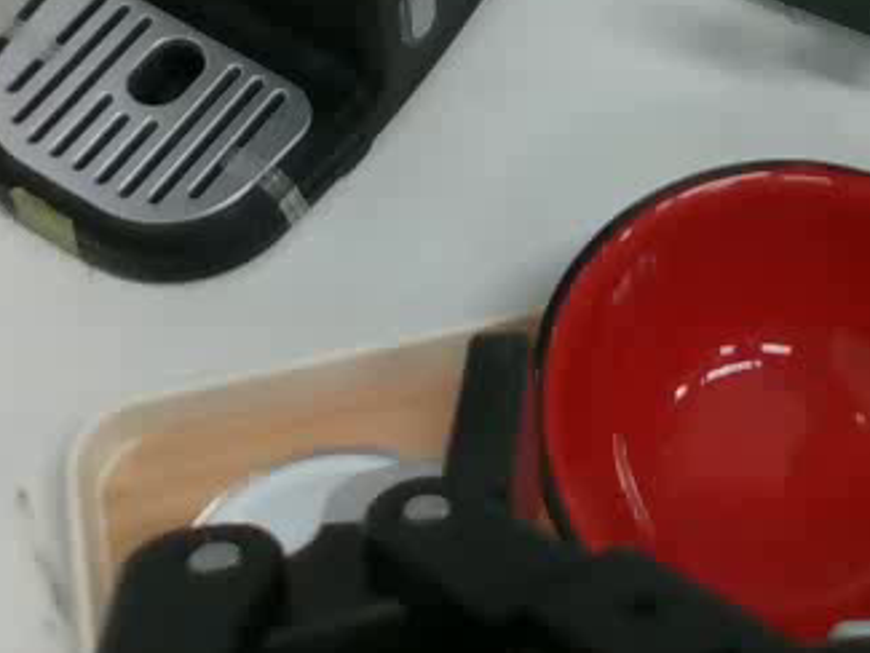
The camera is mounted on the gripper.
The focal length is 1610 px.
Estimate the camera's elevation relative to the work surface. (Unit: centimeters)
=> 46.7 cm
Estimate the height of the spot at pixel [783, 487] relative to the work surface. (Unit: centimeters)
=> 1.6 cm
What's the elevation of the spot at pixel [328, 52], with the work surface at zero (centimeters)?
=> 3.2 cm
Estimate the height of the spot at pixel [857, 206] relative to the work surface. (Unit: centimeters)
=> 5.8 cm
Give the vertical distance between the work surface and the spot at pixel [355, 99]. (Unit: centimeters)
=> 2.7 cm
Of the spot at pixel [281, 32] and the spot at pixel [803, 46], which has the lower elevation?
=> the spot at pixel [803, 46]
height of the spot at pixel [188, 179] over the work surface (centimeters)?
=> 2.5 cm
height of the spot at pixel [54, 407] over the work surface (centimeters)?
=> 0.0 cm
